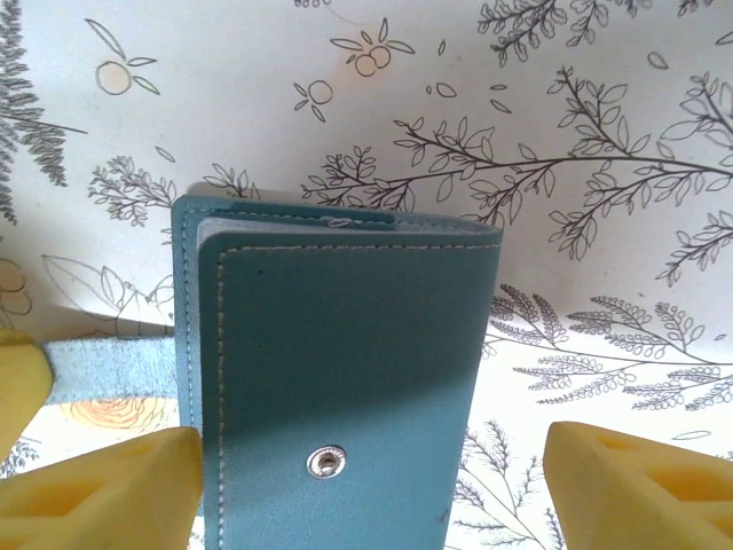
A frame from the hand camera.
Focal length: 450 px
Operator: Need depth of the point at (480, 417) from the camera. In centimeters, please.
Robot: It's 13.7 centimeters away.
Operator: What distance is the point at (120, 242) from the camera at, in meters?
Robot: It's roughly 0.124 meters from the lens.
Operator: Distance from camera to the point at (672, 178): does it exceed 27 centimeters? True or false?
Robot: False
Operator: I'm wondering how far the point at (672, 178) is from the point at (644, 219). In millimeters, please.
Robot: My estimate is 12 millimeters.
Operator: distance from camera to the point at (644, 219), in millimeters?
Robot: It's about 117 millimeters away.
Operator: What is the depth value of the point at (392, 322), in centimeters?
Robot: Depth: 9.3 centimeters.
